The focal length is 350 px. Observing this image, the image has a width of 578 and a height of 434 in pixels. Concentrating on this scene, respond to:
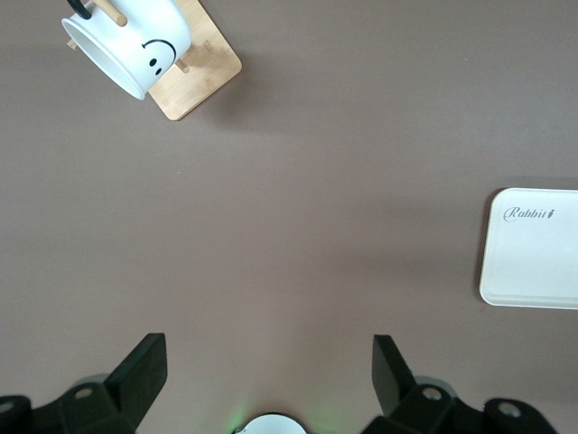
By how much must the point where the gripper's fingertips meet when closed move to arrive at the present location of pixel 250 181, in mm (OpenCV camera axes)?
(-65, -134, 476)

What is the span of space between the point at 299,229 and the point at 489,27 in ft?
1.528

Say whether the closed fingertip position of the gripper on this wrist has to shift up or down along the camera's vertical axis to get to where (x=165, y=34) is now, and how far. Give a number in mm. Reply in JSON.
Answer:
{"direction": "up", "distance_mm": 246}

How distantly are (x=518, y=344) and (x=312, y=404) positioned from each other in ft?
1.385

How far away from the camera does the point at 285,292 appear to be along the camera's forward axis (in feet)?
2.217

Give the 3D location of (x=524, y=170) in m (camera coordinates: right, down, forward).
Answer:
(0.411, -0.089, 0.613)

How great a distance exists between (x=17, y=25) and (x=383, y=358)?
80.4 centimetres

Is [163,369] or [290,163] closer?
[163,369]

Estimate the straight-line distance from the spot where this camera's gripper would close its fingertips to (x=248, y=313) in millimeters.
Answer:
542

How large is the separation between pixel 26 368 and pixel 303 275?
622mm

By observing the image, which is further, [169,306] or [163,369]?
[169,306]

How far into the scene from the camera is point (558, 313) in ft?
2.155

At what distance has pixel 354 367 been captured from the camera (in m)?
0.698

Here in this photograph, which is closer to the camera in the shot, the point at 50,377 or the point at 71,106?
the point at 71,106

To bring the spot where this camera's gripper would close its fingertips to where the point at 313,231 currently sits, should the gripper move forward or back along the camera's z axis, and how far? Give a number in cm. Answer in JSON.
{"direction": "forward", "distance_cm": 48.7}

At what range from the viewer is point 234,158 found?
0.634 metres

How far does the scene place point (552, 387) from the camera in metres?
0.684

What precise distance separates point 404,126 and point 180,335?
586 mm

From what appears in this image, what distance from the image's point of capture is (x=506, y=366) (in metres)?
0.681

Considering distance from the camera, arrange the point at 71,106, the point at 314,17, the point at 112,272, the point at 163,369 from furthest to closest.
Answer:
the point at 112,272 → the point at 71,106 → the point at 314,17 → the point at 163,369

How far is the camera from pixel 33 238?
0.679 meters

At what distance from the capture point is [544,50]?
1.893ft

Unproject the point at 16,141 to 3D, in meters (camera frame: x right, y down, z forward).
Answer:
(-0.513, -0.148, 0.646)

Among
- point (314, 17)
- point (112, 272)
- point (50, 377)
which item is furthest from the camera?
point (50, 377)

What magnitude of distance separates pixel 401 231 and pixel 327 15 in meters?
0.394

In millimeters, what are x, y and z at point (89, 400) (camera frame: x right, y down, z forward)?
(-58, 52, 100)

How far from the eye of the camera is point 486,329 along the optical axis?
670 millimetres
